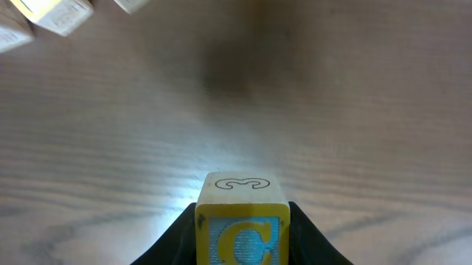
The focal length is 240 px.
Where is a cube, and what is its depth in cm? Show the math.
Location: (243, 208)
Edges: (195, 218), (289, 218)
Apparent size = 289 − 195 = 94 px
Actual size ≈ 3.0 cm
Distance from the camera = focal length × actual size ÷ apparent size = 240 × 3.0 ÷ 94 = 7.7 cm
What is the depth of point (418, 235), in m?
0.213
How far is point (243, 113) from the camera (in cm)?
18.5
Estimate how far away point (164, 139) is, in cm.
18.1
